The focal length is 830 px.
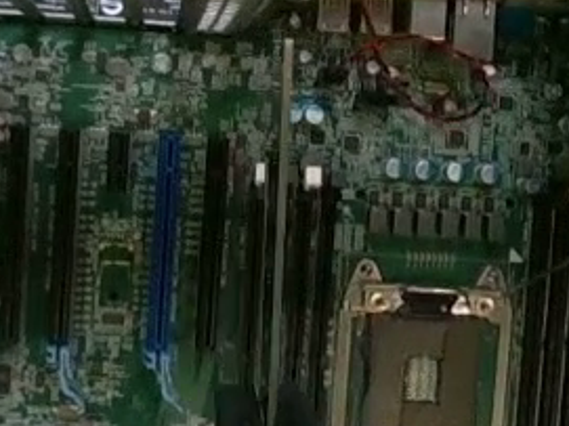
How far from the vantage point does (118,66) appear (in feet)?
1.11

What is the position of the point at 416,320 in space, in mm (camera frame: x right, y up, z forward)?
(56, -46, 370)

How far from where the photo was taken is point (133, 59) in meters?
0.34

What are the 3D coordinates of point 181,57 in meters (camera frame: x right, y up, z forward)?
(-0.044, 0.066, 0.345)

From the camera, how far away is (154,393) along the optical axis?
35.4 cm

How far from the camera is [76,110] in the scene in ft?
1.11

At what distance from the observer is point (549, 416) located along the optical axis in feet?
1.26

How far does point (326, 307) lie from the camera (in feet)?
1.19

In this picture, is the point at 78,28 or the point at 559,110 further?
the point at 559,110

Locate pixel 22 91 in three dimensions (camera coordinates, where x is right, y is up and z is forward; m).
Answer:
(-0.110, 0.051, 0.335)

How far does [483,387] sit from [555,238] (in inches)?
2.86

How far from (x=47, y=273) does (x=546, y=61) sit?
234 millimetres

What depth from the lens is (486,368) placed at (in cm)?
37.8

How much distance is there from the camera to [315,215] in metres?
0.35

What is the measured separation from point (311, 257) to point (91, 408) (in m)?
0.11

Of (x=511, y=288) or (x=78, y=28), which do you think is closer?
(x=78, y=28)

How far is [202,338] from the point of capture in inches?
13.87

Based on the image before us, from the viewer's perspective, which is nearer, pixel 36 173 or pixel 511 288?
pixel 36 173

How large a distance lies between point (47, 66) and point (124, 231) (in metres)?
0.08

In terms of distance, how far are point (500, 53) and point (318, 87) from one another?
82 mm
